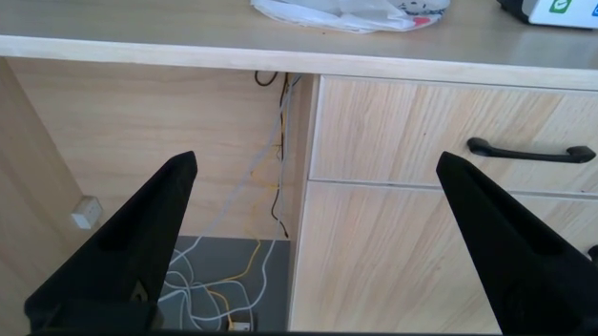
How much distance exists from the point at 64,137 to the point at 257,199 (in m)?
0.62

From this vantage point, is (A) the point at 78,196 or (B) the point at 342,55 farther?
(A) the point at 78,196

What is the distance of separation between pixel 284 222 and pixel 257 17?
0.88m

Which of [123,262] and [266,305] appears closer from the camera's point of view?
[123,262]

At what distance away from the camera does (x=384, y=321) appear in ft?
2.01

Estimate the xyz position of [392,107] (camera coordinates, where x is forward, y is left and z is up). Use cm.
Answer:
(30.5, -9.0, 5.8)

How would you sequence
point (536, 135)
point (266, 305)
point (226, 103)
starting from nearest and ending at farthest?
point (536, 135)
point (226, 103)
point (266, 305)

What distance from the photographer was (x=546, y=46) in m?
0.32

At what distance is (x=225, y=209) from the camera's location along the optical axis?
112.8cm

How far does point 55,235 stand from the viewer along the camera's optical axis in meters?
0.98

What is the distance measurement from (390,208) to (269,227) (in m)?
0.83

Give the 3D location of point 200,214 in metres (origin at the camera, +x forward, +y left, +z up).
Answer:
(1.148, 0.358, -0.169)

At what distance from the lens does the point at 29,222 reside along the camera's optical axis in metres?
0.88

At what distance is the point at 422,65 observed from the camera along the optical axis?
0.28m

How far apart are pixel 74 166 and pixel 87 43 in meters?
0.93

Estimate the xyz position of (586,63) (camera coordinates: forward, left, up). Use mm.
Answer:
(288, -258, 94)

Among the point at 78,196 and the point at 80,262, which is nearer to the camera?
the point at 80,262

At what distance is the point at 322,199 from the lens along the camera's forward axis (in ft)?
1.28

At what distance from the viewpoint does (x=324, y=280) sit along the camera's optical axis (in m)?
0.52

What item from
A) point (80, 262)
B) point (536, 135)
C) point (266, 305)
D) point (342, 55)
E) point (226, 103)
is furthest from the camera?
point (266, 305)

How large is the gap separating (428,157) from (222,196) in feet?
2.79

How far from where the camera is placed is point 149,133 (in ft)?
3.03

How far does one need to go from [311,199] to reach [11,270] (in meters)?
0.95
